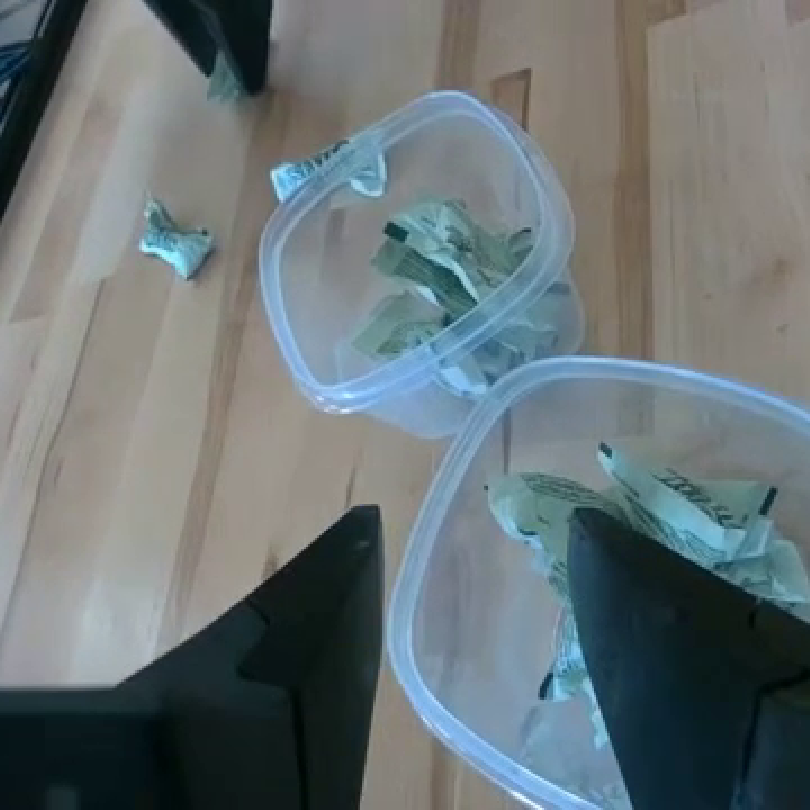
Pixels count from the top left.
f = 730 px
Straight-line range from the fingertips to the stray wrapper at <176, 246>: 27.0 cm.
